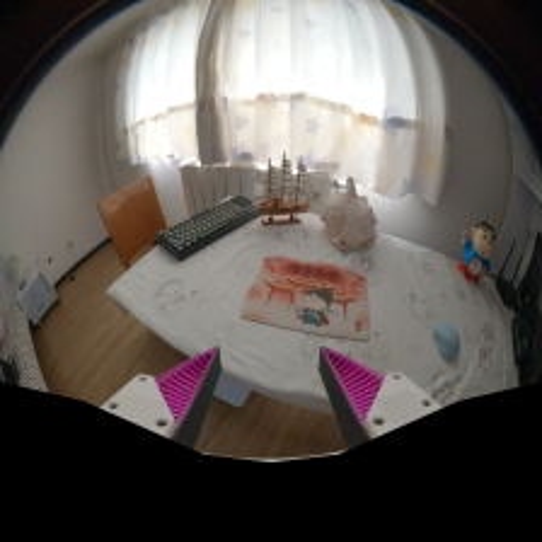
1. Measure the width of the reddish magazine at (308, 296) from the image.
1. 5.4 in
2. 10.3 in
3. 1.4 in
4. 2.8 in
2. 10.3 in
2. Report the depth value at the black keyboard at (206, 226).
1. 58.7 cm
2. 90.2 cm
1. 58.7 cm
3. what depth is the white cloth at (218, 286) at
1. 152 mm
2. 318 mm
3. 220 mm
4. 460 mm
4. 460 mm
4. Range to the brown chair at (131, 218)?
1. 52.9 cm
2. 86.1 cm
2. 86.1 cm
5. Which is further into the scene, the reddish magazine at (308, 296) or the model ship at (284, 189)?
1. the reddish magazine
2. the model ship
2. the model ship
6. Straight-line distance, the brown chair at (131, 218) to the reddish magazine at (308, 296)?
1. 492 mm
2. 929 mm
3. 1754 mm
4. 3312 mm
2. 929 mm
